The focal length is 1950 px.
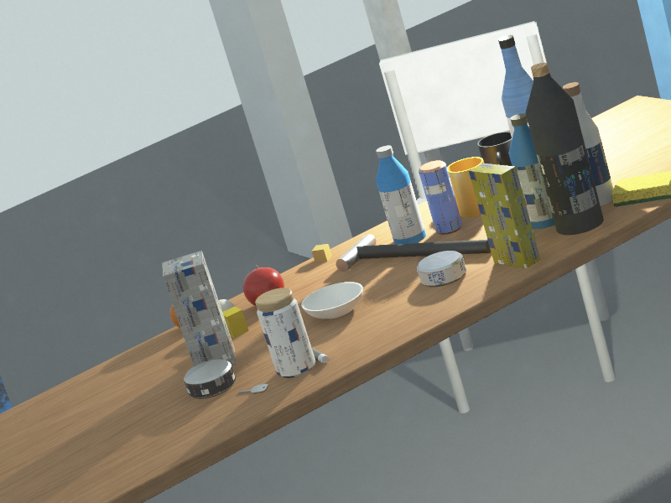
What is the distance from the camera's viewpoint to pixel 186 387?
10.889ft

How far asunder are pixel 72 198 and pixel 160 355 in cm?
433.5

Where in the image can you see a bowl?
[333,300]

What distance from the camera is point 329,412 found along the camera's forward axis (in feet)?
17.145

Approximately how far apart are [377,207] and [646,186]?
311.7 centimetres

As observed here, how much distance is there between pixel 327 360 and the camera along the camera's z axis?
10.804ft

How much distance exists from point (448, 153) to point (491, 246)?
138.03 inches

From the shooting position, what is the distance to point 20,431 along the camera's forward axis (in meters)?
3.399

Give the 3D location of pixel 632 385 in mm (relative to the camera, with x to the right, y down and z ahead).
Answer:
(743, 334, 4868)

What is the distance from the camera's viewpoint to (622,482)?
4.431 metres

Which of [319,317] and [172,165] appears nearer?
[319,317]

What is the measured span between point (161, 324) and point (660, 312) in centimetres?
172.8

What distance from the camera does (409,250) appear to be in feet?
11.896

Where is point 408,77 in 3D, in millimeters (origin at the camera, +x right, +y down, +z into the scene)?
(189, -454, 5080)

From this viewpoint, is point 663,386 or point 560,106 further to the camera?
point 663,386

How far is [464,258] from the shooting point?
11.677 feet

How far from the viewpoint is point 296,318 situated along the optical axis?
10.662 ft

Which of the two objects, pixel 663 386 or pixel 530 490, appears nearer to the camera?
pixel 530 490
